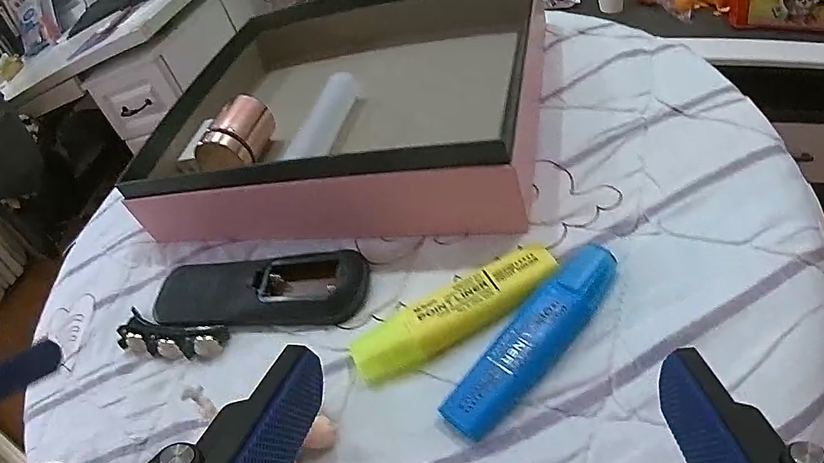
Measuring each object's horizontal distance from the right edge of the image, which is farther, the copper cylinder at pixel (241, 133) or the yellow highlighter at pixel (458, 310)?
The copper cylinder.
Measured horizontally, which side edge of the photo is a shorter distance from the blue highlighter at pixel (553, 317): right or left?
Right.
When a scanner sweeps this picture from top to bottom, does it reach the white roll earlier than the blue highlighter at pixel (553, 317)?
Yes.
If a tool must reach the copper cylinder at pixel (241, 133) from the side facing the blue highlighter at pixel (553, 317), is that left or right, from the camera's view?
Right.
